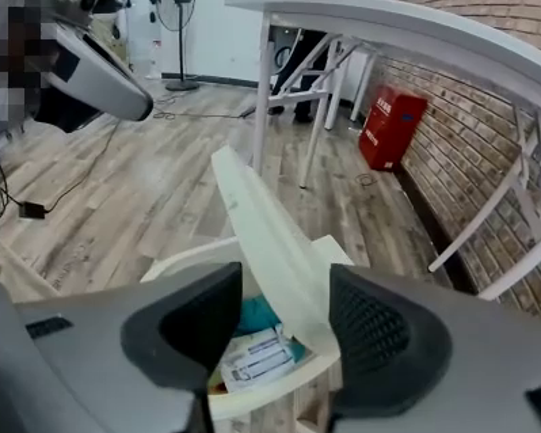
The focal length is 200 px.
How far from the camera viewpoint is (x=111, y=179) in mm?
920

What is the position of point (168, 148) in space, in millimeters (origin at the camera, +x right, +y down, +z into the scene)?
(-643, -397, 1154)

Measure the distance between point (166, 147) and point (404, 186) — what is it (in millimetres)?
1525

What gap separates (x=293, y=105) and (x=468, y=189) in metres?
1.807

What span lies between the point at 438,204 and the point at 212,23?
2.823 metres

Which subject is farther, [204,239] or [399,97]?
[399,97]

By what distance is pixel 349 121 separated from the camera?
181.7 centimetres

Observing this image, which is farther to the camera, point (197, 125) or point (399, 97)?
point (197, 125)

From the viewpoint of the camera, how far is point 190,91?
1.923 meters

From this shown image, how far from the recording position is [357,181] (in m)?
1.140

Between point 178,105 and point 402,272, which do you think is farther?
point 178,105

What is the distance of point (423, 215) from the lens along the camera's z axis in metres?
0.927

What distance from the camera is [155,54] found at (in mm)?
2036

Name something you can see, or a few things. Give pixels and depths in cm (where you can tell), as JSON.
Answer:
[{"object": "white packet", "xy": [252, 354], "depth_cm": 45.8}, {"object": "fan", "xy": [175, 2], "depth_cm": 126.5}, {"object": "slanting lid", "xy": [265, 224]}]

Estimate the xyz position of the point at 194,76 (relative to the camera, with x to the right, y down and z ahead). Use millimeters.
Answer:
(-1040, -1764, 2167)

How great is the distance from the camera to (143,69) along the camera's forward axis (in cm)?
238.5

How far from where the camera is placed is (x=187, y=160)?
1.092 meters

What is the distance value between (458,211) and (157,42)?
3.522 meters
